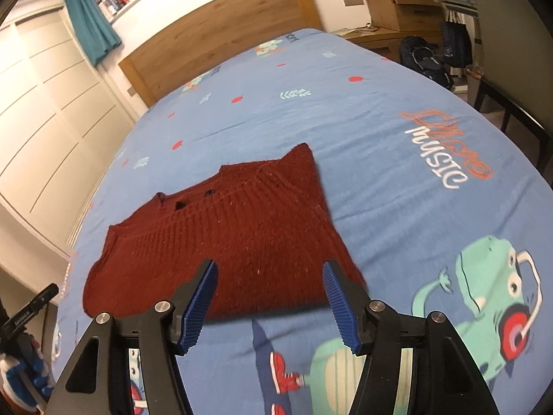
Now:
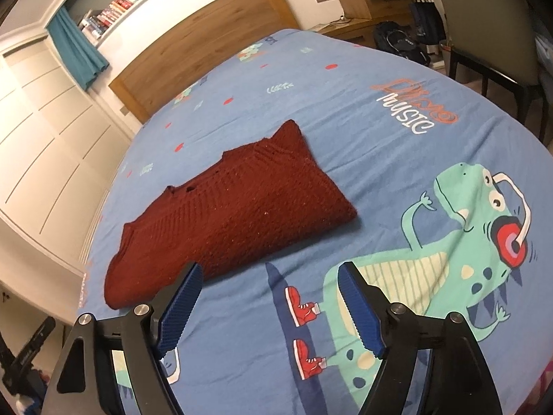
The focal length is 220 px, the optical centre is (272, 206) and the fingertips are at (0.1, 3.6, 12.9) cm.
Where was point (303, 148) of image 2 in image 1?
[313, 186]
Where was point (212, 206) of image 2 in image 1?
[199, 239]
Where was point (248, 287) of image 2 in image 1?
[231, 341]
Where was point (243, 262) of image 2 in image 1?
[227, 316]
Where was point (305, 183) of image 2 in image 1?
[310, 242]
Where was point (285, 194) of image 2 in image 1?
[285, 252]
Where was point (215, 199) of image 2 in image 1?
[204, 230]
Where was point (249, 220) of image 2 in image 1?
[239, 275]
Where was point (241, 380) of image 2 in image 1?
out of view
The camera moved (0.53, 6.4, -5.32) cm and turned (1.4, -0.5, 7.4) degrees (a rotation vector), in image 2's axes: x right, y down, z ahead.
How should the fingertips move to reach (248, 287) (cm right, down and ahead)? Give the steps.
In image 1: (231, 341)
Lens distortion: too large to triangulate
Estimated depth: about 26.7 cm
Right of the camera: about -3.0 cm
Down from the camera: about 10.4 cm
Offset = (right, down, depth) - fingertips = (-3.0, 10.4, 26.7) - (0.1, 3.6, 12.9) = (-3.1, 6.8, 13.8) cm
Between the fingers? no
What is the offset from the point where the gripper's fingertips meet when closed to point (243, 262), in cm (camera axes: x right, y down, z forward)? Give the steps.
In image 1: (227, 316)
Lens distortion: too large to triangulate
Estimated depth: about 27.5 cm
Right of the camera: about -3.8 cm
Down from the camera: about 7.2 cm
Offset = (right, down, depth) - fingertips = (-3.8, 7.2, 27.5) - (0.1, 3.6, 12.9) = (-3.9, 3.6, 14.6) cm
Between the fingers? no
